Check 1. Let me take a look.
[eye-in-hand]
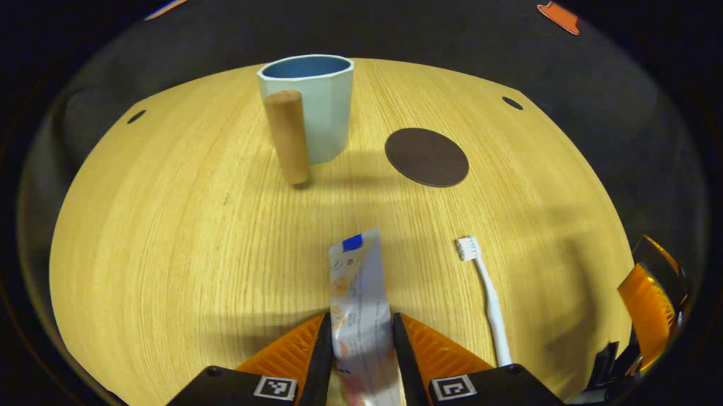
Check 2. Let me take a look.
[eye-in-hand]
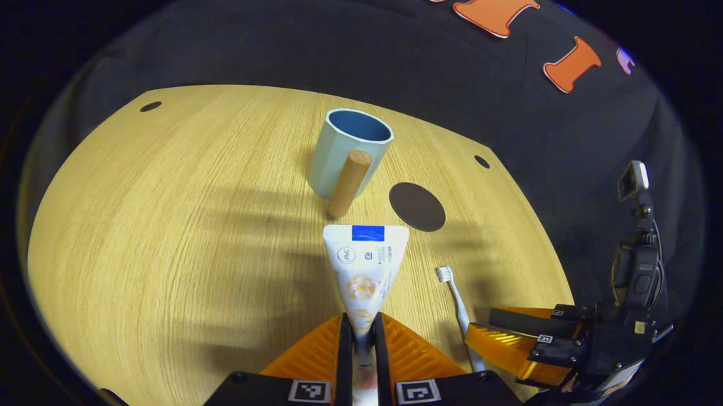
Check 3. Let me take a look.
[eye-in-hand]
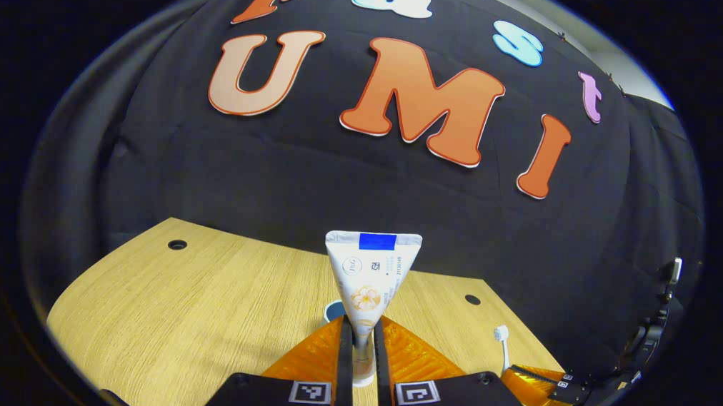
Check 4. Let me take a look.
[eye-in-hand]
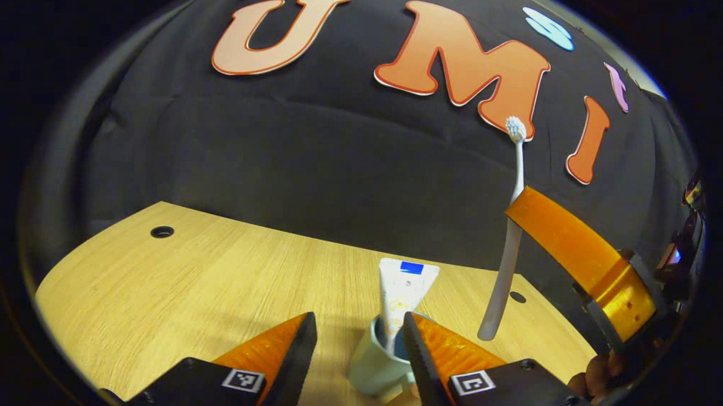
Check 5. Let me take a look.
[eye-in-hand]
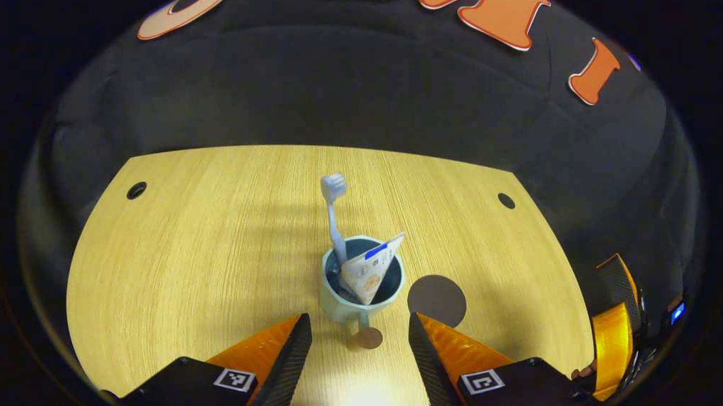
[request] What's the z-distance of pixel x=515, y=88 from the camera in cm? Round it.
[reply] 38 centimeters
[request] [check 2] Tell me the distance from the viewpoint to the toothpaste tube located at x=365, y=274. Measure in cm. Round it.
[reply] 12 centimeters
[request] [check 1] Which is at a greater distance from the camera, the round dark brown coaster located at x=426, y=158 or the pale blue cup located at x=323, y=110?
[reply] the round dark brown coaster
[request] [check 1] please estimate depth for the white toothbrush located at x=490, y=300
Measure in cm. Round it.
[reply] 15 centimeters
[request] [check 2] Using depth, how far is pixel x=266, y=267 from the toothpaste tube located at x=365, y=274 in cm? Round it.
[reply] 13 centimeters
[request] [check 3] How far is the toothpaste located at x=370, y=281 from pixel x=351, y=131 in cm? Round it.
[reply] 46 centimeters
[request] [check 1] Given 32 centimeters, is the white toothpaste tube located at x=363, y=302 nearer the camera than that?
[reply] yes
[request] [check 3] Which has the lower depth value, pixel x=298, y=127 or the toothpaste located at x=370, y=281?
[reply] the toothpaste located at x=370, y=281
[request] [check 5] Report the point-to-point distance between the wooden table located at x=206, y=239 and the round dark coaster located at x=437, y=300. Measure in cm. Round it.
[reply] 44 centimeters
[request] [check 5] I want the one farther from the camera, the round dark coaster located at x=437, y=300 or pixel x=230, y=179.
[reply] pixel x=230, y=179
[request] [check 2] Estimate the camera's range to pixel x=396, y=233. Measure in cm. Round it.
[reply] 13 centimeters
